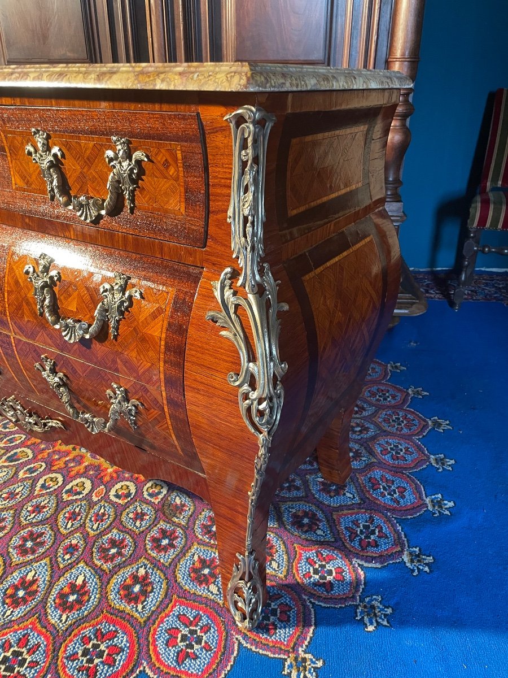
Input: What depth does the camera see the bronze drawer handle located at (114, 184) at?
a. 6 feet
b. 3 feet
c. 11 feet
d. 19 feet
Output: b
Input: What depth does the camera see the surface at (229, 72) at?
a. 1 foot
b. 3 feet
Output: b
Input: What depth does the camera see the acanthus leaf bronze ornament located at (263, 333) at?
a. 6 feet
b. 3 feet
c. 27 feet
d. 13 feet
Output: b
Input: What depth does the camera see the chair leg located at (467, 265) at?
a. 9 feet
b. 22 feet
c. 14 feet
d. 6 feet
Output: a
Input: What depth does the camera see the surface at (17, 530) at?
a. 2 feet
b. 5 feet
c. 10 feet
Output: b
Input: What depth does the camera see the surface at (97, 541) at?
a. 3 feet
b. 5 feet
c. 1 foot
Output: b
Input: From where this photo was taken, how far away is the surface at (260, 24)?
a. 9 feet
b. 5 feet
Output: b
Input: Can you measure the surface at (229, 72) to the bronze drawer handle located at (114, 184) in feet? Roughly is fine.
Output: 1 foot
